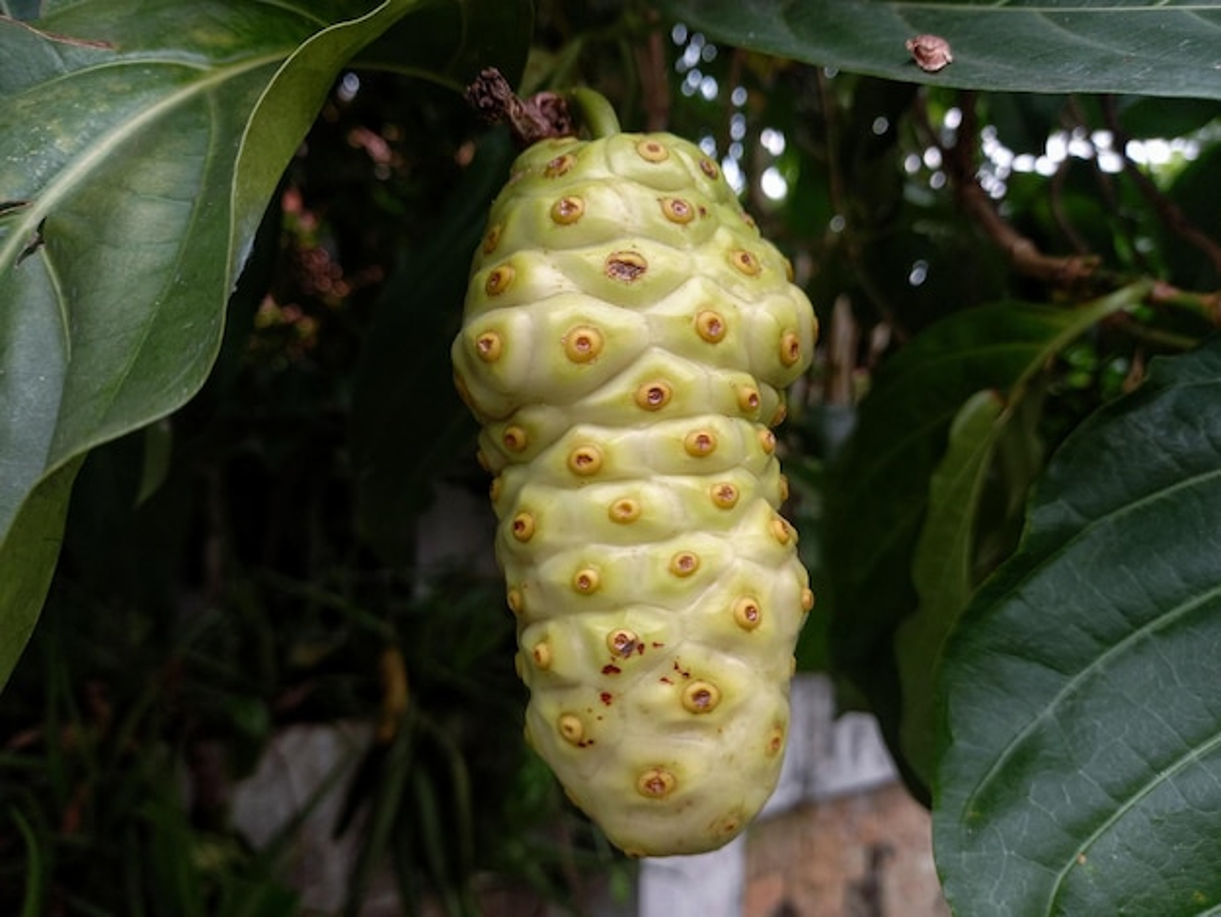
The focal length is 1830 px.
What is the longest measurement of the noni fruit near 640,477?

Judging from the image, the noni fruit near 640,477 is about 108 mm long.

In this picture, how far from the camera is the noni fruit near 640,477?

The noni fruit near 640,477 sits 272 mm from the camera.

